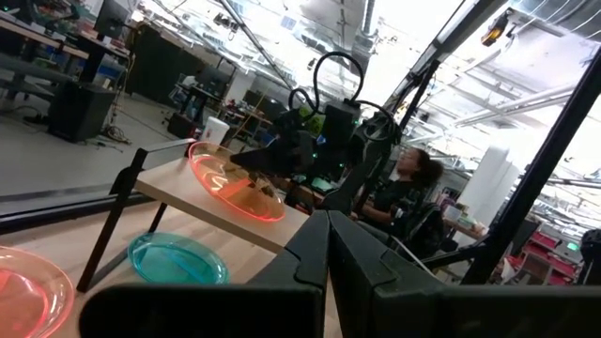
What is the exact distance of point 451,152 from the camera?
4.623 meters

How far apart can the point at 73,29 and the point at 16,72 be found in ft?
2.371

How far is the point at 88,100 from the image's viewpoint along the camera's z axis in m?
3.062

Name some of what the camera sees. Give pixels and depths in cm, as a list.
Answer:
- plate [236,181]: 47.9 cm

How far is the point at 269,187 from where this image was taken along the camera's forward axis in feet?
1.705

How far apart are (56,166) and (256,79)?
3.293 metres

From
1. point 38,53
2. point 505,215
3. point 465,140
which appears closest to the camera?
point 505,215

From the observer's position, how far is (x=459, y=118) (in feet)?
14.561

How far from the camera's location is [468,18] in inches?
77.29

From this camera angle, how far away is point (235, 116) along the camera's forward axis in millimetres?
5183

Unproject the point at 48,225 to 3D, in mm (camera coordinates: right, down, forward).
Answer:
(-360, 77, 425)

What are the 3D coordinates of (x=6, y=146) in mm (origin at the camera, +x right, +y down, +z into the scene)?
(-2279, -187, 2314)

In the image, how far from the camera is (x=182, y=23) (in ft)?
16.351

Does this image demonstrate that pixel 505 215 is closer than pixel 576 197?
Yes

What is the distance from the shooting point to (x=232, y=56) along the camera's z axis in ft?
16.559

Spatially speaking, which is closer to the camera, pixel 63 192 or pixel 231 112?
pixel 63 192

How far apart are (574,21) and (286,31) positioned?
12.614ft

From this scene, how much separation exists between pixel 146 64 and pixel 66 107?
2355mm
